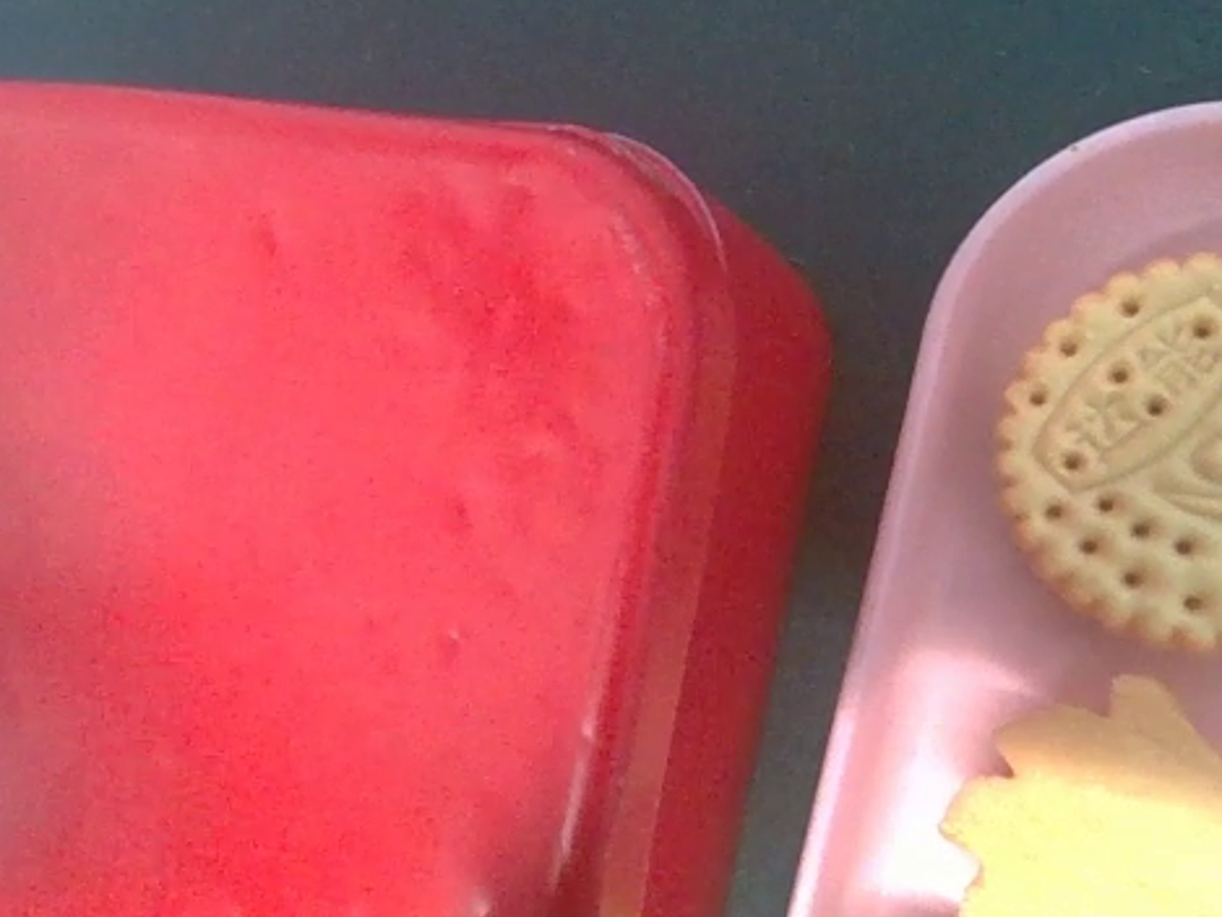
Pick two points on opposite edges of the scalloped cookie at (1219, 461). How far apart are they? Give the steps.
True size ~ 4.7 cm
Endpoints: (1219, 259), (1219, 649)
Size in pixels = 649 - 259 = 390 px
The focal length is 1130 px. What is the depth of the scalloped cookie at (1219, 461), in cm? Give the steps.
Depth = focal length * true size / size in pixels = 1130 * 4.7 / 390 = 13.6 cm
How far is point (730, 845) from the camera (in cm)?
15.9
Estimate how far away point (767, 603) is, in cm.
15.2
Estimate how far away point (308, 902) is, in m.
0.115
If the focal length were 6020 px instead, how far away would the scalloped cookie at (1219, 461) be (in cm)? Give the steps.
Depth = focal length * true size / size in pixels = 6020 * 4.7 / 390 = 72.5 cm
